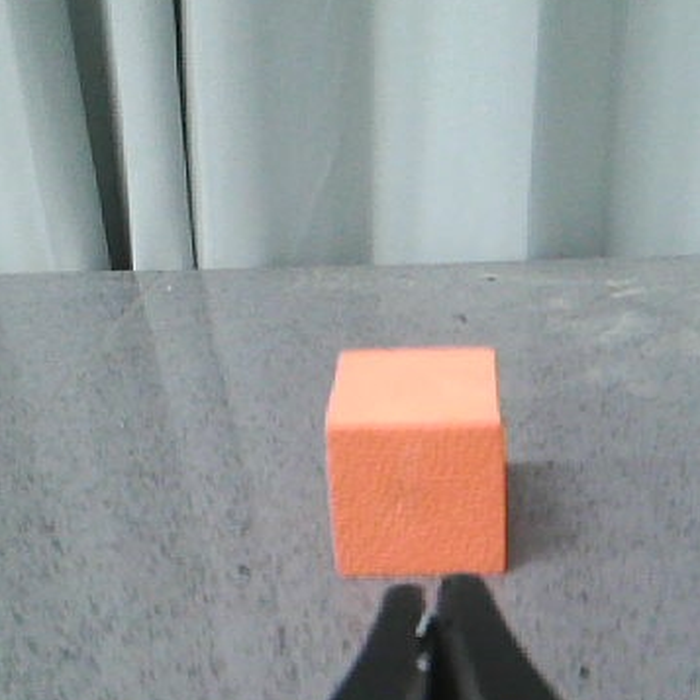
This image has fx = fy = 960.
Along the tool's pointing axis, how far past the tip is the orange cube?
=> About 7.5 in.
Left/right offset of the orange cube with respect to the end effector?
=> Left: 0.3 in.
